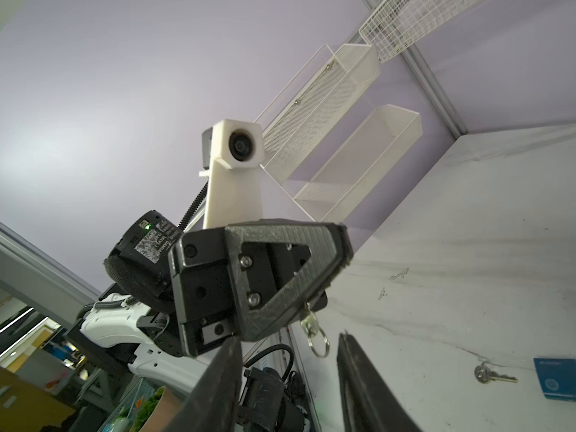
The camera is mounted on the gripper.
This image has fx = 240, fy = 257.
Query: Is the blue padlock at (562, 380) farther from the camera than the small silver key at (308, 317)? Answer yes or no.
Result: Yes.
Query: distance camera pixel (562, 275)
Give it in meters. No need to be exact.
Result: 0.33 m.
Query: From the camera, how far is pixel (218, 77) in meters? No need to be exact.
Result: 0.58 m.
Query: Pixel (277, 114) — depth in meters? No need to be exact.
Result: 0.62 m.
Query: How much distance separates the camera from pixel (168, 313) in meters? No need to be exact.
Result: 0.24 m.
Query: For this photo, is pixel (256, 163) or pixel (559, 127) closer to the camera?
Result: Pixel (256, 163).
